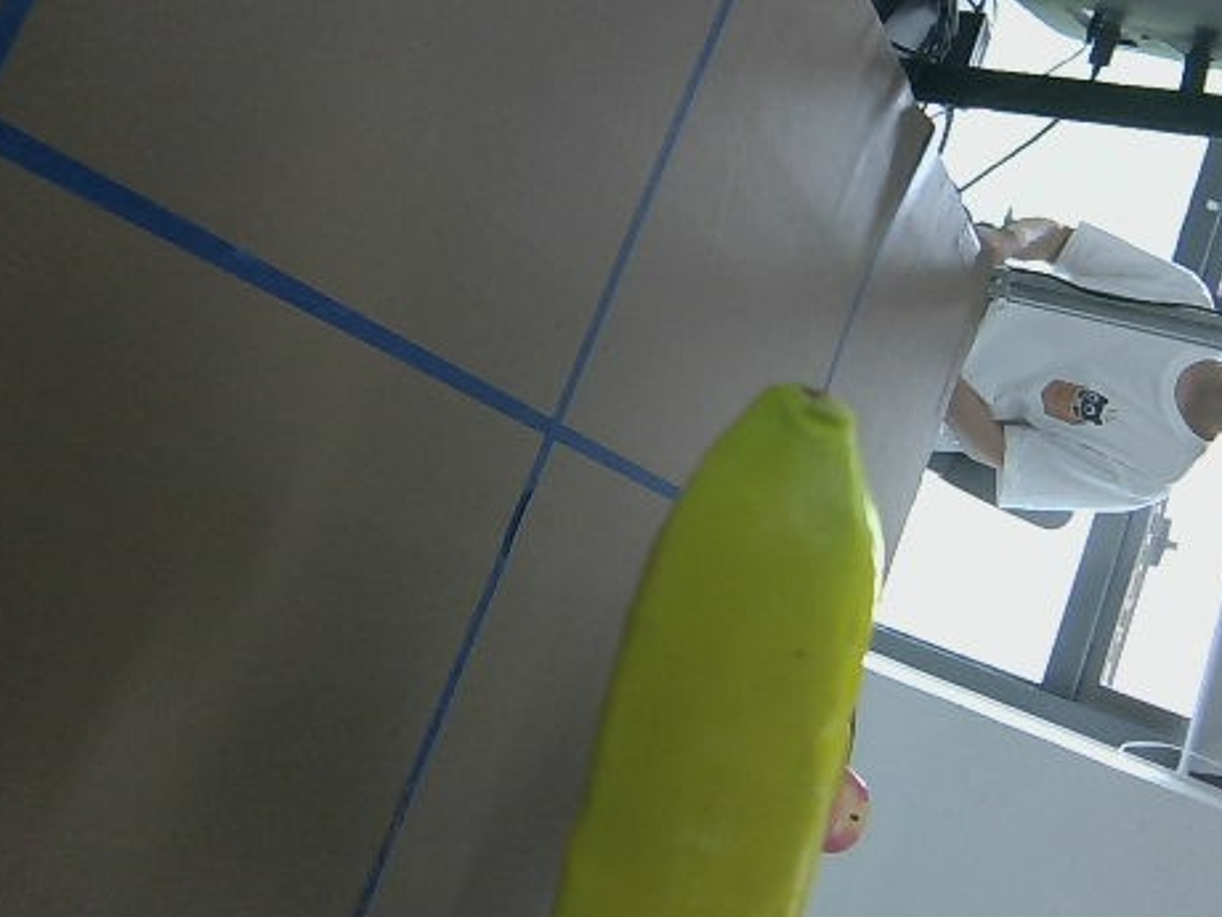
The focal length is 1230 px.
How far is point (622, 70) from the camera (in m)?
0.667
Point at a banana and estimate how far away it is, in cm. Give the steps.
Location: (721, 750)
Endpoints: (622, 646), (854, 707)
Span in the image = sqrt((854 - 622)**2 + (707 - 646)**2) = 240 px
Actual span ~ 2.6 cm
Distance from the camera = focal length * actual span / span in the image = 1230 * 2.6 / 240 = 13.3 cm
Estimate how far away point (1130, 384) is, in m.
2.254
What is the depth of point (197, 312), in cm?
46.3
